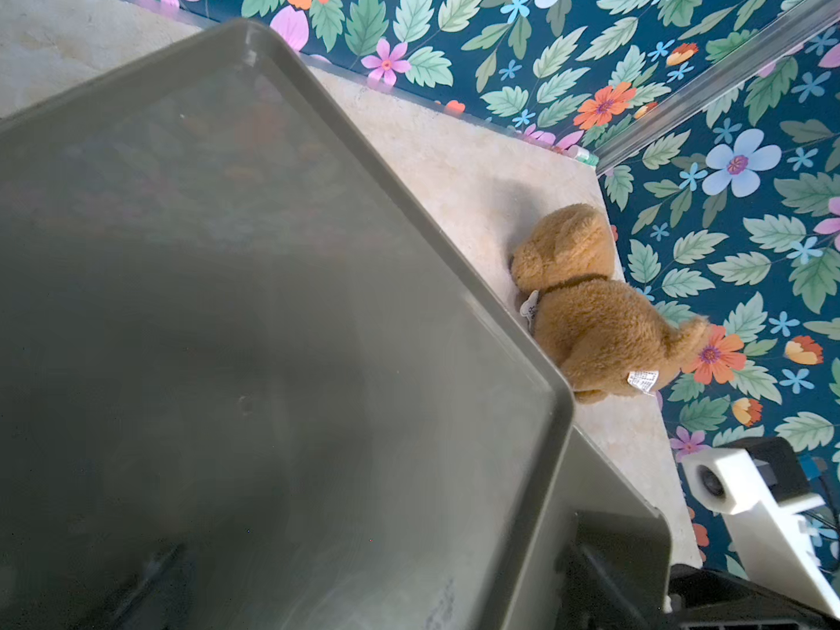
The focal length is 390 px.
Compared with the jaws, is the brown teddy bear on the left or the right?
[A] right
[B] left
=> A
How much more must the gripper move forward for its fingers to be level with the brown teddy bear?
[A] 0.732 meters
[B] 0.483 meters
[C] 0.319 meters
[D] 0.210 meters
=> C
